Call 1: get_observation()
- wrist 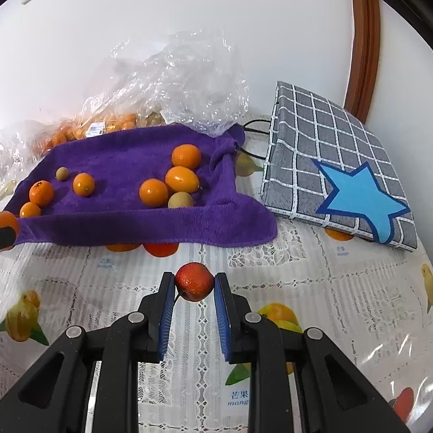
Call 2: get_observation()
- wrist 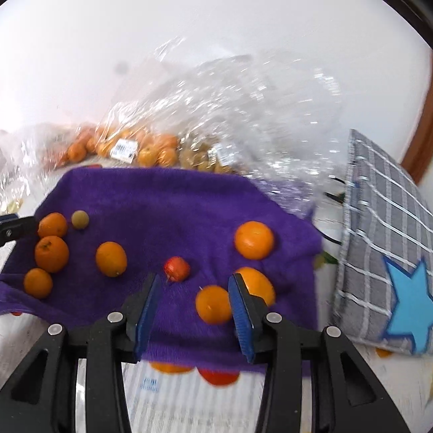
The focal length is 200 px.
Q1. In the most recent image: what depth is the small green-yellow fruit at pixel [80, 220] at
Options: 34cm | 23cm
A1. 23cm

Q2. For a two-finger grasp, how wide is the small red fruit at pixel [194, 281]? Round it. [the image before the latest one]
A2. 2cm

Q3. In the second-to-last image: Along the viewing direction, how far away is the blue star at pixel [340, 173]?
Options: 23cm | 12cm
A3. 23cm

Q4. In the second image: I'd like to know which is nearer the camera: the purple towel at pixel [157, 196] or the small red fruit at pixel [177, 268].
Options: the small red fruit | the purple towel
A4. the small red fruit

